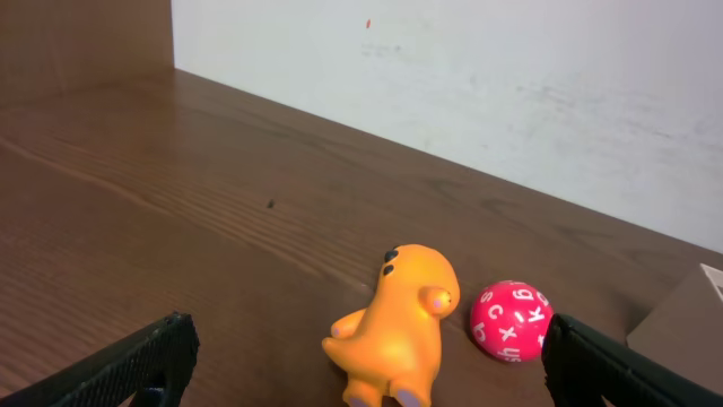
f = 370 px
- Copying the photo's arrangement of the orange toy at (x=382, y=345) and the ball at (x=513, y=312) onto a shelf, which side would the orange toy at (x=382, y=345) occupy, right or left?
- left
- To get the ball at (x=513, y=312) centred in the shot as soon as possible, should the camera turn left or right?
- right
